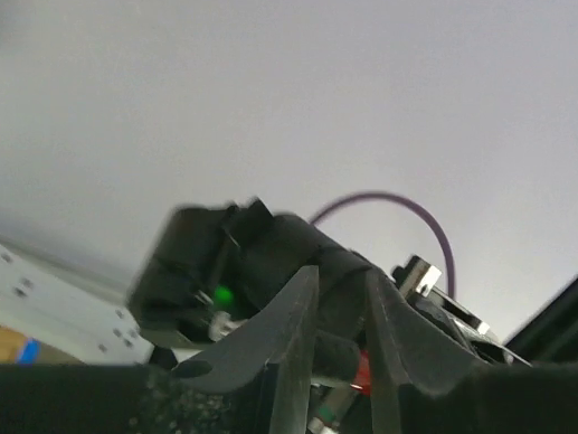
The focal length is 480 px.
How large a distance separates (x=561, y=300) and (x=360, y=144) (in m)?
1.838

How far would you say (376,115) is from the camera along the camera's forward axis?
66.5 cm

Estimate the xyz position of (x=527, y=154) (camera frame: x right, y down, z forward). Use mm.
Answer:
(352, -92, 670)

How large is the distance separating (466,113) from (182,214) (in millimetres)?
479

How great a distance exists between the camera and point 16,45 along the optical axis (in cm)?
65.9

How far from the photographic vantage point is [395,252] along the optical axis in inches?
30.95

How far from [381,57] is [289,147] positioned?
18.2 centimetres

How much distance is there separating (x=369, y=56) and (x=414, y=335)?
595mm

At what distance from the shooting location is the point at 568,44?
0.586m

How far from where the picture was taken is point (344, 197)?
73.7 cm

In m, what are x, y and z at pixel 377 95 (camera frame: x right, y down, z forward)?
(0.123, -0.167, 0.650)

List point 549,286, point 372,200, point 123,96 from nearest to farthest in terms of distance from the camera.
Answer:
1. point 123,96
2. point 372,200
3. point 549,286

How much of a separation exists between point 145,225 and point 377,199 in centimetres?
36.9

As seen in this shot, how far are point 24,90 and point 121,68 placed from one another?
140 mm

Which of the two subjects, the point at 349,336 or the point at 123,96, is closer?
the point at 349,336

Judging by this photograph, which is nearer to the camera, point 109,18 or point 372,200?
point 109,18

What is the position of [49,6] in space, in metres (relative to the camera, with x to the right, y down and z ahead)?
(-0.296, -0.263, 0.630)

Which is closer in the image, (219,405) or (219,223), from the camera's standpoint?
(219,405)

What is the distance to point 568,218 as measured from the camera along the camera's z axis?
71.8cm

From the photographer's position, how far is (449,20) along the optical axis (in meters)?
0.592

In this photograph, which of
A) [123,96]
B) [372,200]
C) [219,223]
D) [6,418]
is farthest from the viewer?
[372,200]

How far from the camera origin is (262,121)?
686mm

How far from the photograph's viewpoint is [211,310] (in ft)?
0.922
